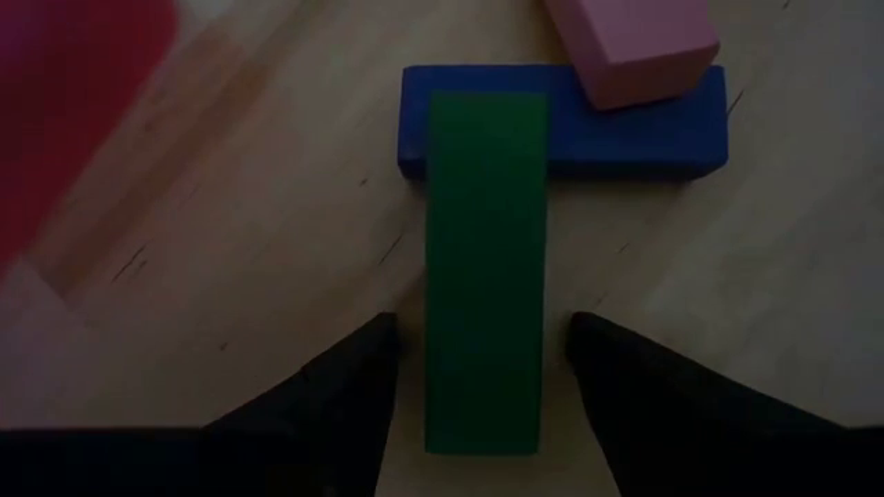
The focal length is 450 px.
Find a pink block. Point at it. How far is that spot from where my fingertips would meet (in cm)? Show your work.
Where the fingertips would meet: pixel (486, 330), depth ≈ 11.0 cm
Pink block: pixel (629, 40), depth ≈ 9.0 cm
Forward = object depth - fingertip depth = 9.0 - 11.0 = -2.0 cm
Right of the fingertips ≈ 2.7 cm
Down from the fingertips ≈ -6.2 cm
Distance = √(forward² + right² + down²) = √((-2.0)² + 2.7² + (-6.2)²) = 7.1 cm
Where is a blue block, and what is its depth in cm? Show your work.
Position in the image: (623, 131)
Opposite edges: (562, 65), (562, 177)
Size in pixels = 177 - 65 = 112 px
Physical size ≈ 2.6 cm
Distance from the camera = focal length · physical size / size in pixels = 450 · 2.6 / 112 = 10.4 cm
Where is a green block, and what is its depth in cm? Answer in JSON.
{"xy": [482, 249], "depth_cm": 9.1}
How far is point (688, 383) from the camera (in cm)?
6.8
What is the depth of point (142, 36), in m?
0.120
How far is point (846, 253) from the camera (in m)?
0.112
